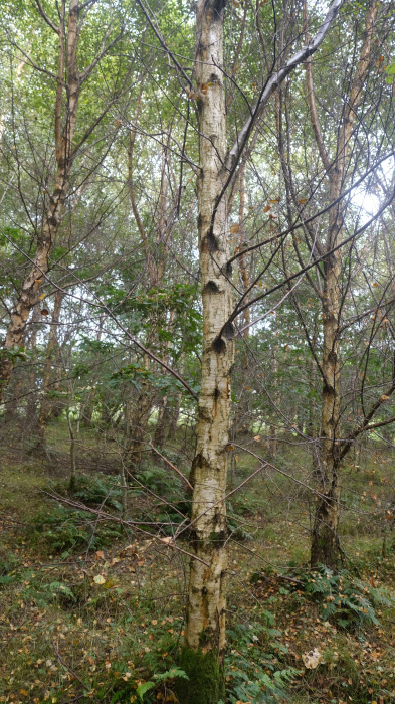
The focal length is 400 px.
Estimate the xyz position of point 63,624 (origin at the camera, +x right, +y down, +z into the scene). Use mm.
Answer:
(-1321, 2687, 3943)

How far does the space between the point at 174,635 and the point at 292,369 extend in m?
6.78

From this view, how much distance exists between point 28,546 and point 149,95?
9927mm

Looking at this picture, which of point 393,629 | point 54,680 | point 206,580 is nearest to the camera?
point 206,580

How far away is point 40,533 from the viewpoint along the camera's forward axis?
19.7 ft

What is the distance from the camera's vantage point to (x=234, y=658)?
11.3 ft

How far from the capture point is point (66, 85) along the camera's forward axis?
210 inches

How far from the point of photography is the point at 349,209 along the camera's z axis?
5.02m

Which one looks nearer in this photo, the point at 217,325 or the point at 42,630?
the point at 217,325

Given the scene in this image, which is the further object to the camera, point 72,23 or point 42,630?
point 72,23

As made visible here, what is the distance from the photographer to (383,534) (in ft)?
22.6

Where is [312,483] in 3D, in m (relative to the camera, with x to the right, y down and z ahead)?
(1.61, 1.84, 5.59)

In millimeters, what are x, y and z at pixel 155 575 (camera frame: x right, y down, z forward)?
(-555, 2940, 5246)

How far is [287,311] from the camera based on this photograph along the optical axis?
10508 mm

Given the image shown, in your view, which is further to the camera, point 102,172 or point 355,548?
point 102,172

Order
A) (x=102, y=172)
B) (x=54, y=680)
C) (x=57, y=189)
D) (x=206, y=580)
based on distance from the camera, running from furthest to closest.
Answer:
(x=102, y=172), (x=57, y=189), (x=54, y=680), (x=206, y=580)

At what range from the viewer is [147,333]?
7445 mm

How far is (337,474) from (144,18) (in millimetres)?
8169

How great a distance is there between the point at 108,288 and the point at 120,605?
389 centimetres

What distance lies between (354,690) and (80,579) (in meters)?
3.10

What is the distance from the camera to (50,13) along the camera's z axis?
7.94 m

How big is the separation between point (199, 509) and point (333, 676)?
259cm

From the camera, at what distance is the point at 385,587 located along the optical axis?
5.20 m
